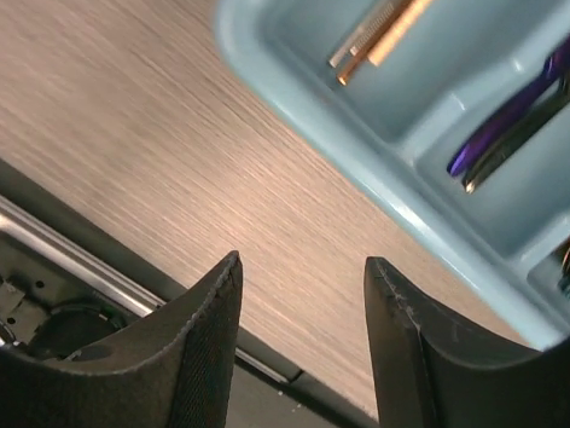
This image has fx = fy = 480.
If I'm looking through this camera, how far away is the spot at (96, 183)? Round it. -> Around 34 centimeters.
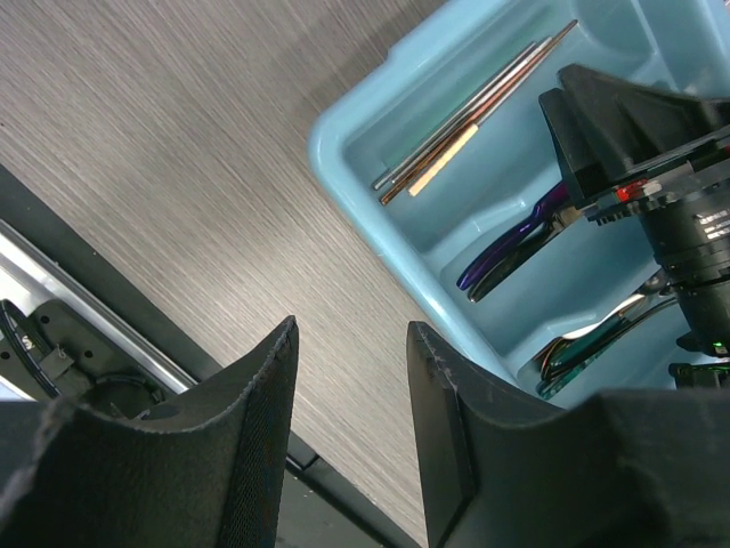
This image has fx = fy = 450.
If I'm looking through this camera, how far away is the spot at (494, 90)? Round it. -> Around 38 centimeters.
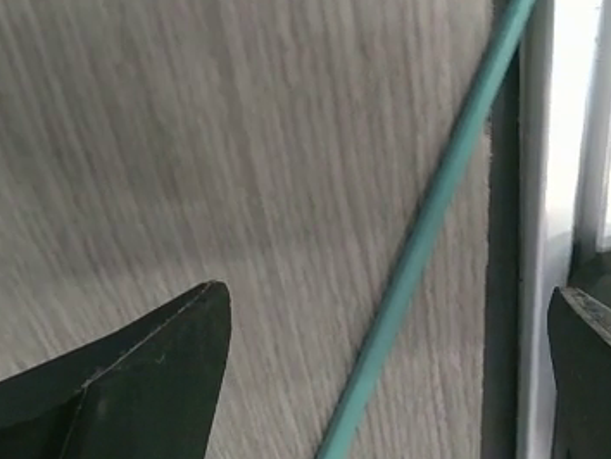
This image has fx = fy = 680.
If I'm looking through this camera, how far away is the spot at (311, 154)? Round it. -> Around 16 centimeters.
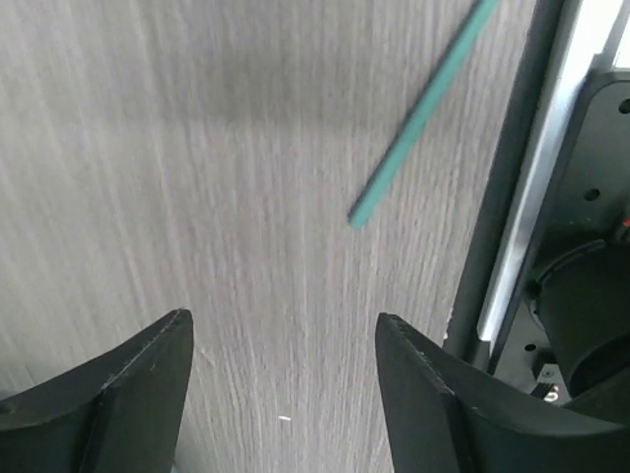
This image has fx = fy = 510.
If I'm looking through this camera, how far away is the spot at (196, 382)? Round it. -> Around 34 centimeters.
